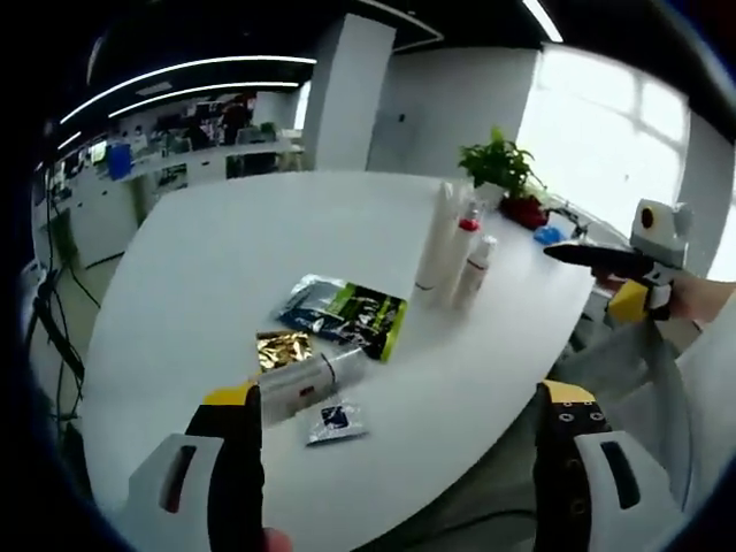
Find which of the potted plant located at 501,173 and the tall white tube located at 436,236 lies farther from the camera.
potted plant
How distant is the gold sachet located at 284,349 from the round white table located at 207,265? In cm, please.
24.5
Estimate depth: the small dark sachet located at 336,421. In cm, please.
19.2
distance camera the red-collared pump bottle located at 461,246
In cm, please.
33.7
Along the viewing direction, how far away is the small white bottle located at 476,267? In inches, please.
12.6
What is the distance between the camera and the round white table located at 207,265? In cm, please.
33.6
